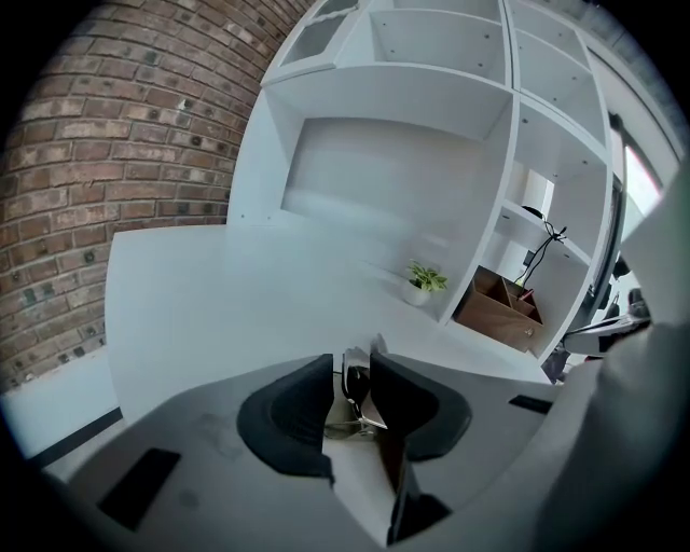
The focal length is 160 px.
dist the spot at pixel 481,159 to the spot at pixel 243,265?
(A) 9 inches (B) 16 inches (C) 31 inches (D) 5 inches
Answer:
C
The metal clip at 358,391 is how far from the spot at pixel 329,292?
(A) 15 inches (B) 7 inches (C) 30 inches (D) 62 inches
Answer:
B
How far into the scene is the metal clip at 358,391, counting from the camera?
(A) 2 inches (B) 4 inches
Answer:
B
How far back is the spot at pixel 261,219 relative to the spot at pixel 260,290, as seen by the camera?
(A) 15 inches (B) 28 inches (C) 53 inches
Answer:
A
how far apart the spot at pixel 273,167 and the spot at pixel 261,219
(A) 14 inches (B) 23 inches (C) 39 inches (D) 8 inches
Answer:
D
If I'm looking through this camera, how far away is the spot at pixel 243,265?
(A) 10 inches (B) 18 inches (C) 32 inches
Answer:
A
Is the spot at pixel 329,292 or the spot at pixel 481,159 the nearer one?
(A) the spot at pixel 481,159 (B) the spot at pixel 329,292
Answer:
B
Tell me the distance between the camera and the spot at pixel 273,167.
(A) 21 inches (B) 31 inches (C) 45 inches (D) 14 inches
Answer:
A
